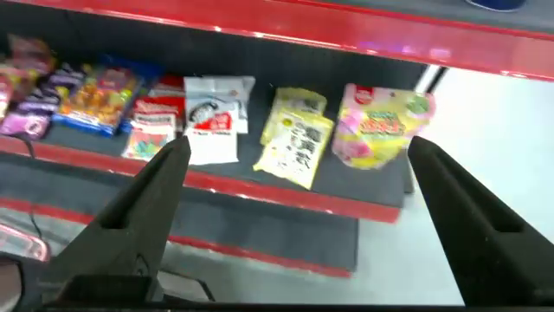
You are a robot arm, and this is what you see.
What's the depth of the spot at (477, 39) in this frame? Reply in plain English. The camera sees the spot at (477, 39) at a depth of 10.4 in.
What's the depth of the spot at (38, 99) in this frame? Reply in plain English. The camera sees the spot at (38, 99) at a depth of 28.6 in.
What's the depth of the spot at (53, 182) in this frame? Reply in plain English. The camera sees the spot at (53, 182) at a depth of 41.6 in.
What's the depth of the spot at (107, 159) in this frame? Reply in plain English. The camera sees the spot at (107, 159) at a depth of 26.3 in.
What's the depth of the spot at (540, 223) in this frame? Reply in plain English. The camera sees the spot at (540, 223) at a depth of 48.3 in.
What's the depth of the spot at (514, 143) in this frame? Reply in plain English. The camera sees the spot at (514, 143) at a depth of 54.8 in.
